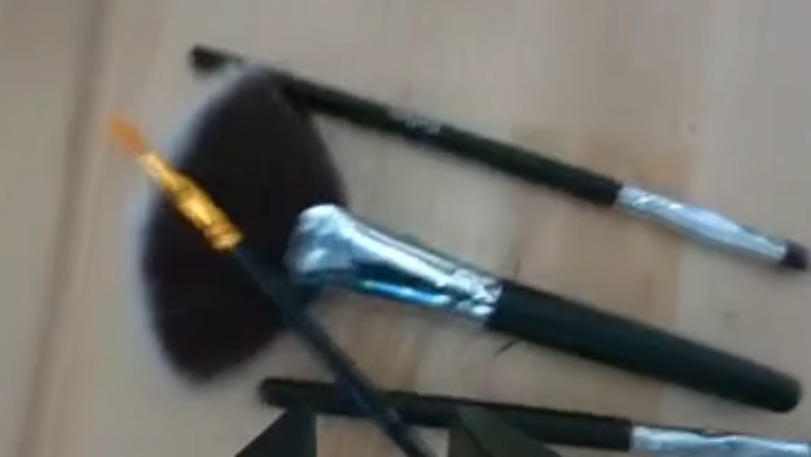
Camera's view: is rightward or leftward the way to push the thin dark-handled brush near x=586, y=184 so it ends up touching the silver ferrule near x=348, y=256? Leftward
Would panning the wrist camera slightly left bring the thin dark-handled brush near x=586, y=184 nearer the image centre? No
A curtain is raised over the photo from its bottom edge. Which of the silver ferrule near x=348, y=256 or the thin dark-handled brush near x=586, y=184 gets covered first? The silver ferrule
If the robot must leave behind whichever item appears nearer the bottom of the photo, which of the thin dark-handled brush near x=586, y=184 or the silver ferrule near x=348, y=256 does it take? The thin dark-handled brush
